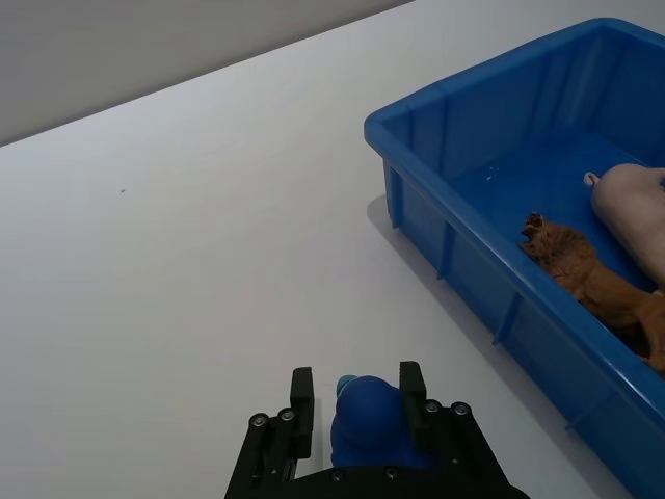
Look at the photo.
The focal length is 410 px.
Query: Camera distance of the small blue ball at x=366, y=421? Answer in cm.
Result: Roughly 13.5 cm.
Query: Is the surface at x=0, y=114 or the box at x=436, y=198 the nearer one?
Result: The box at x=436, y=198.
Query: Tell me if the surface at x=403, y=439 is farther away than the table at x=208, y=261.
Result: No.
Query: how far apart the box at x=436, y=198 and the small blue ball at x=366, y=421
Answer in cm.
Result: Roughly 8.9 cm.
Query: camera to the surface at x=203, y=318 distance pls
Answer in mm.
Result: Roughly 218 mm.
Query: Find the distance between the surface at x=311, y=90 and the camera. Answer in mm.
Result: Roughly 354 mm.
